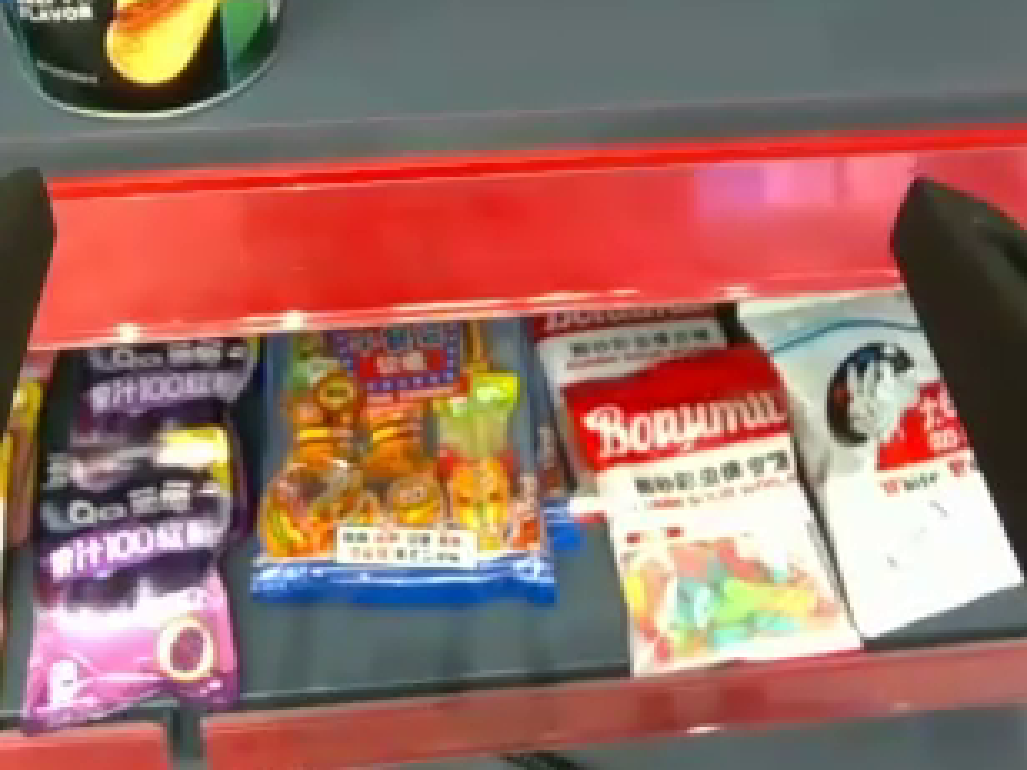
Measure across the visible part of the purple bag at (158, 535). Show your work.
True size ≈ 10.1 cm
Edge pixels: (42, 529), (225, 540)
Apparent size = √((225 - 42)² + (540 - 529)²) = 183 px
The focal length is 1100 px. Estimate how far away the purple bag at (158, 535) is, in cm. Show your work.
Depth = focal length · true size / apparent size = 1100 · 10.1 / 183 = 60.7 cm
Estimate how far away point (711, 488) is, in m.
0.595
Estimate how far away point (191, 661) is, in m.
0.555
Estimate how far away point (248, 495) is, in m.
0.614
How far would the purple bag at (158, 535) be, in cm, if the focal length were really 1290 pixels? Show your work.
Depth = focal length · true size / apparent size = 1290 · 10.1 / 183 = 71.2 cm
